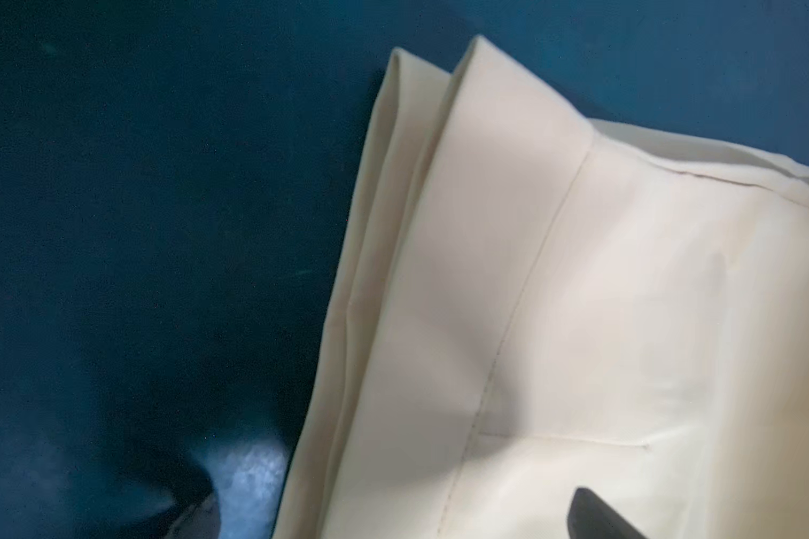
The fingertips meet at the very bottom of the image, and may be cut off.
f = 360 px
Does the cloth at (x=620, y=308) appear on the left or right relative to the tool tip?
right

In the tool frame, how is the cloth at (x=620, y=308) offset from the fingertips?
right: 0.082 m, up: 0.031 m and forward: 0.052 m

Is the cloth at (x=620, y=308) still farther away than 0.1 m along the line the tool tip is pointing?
no

